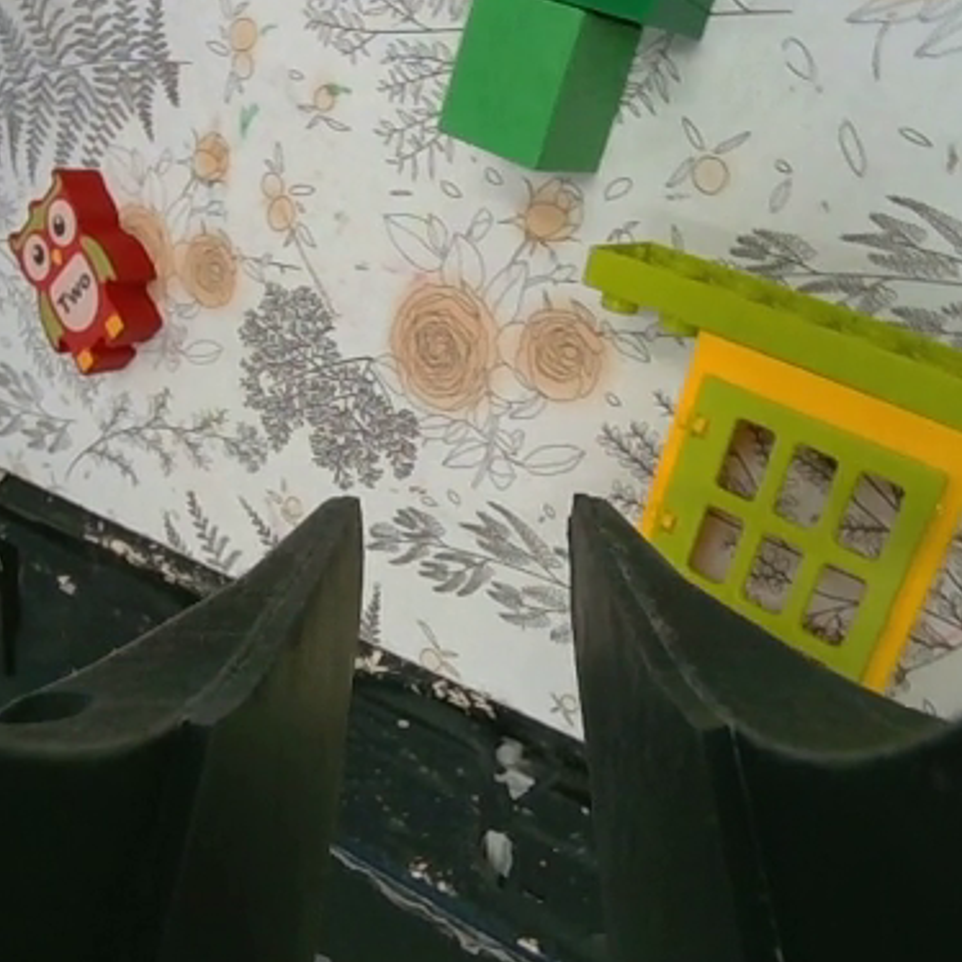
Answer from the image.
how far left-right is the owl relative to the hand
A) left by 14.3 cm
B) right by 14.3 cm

A)

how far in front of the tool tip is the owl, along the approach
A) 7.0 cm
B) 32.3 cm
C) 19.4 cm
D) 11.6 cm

C)

